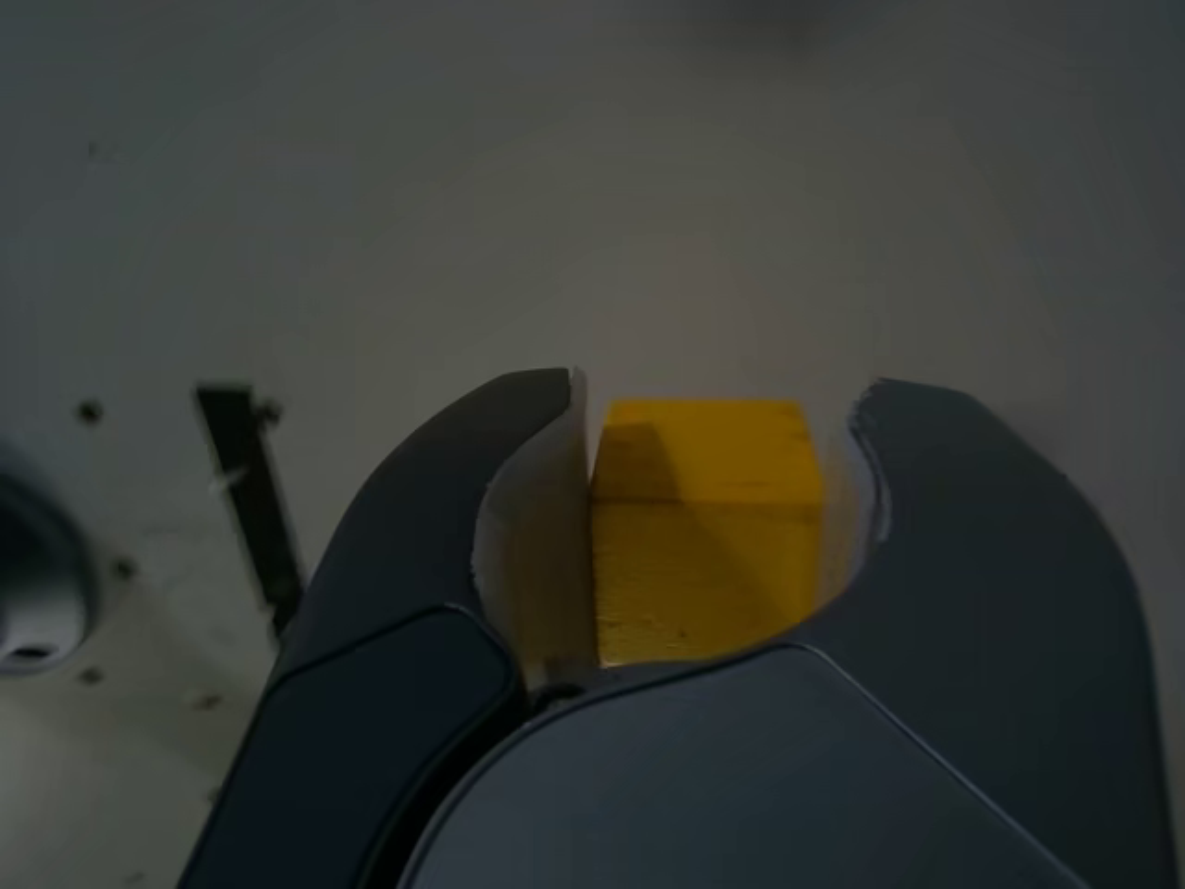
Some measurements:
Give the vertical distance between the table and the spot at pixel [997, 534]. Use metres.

Approximately 0.14 m.

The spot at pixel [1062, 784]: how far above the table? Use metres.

Approximately 0.16 m.

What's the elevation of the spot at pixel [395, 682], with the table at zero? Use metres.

Approximately 0.15 m.

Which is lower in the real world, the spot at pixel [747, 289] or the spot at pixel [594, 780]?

The spot at pixel [747, 289].

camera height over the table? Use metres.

Approximately 0.20 m.

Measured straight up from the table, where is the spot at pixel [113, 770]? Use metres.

Approximately 0.00 m.

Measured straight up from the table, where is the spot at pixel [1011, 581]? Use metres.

Approximately 0.14 m.

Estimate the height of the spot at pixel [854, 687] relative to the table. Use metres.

Approximately 0.16 m.

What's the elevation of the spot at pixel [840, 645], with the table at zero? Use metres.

Approximately 0.15 m.

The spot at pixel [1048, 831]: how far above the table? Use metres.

Approximately 0.17 m.

